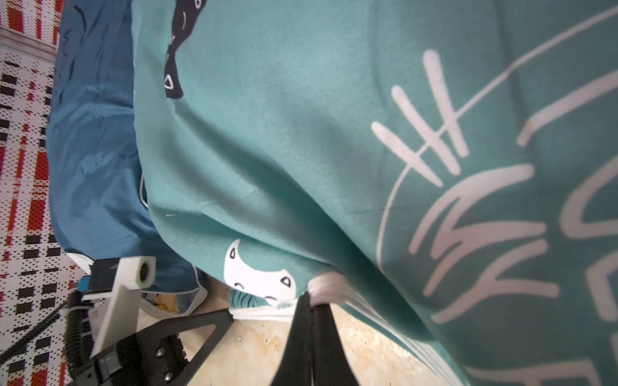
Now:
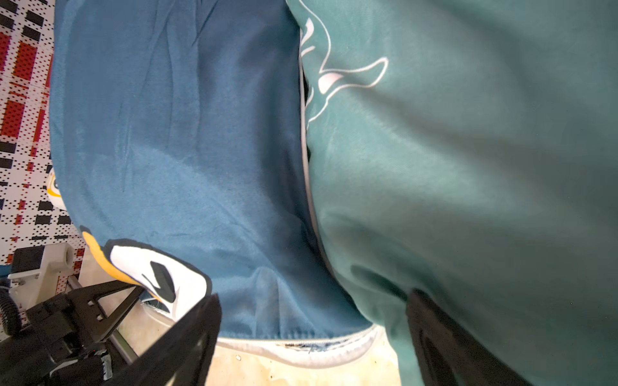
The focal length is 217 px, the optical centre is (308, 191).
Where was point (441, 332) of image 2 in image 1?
on the gripper
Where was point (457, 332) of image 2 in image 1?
on the gripper
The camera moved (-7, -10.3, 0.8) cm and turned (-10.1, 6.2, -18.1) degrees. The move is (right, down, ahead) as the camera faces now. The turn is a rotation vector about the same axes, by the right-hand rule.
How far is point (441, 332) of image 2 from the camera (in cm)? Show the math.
Match in image 1: it moves with the camera, so can't triangulate
Depth: about 7.2 cm
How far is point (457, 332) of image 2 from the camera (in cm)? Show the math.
Match in image 1: it moves with the camera, so can't triangulate
Depth: about 7.0 cm
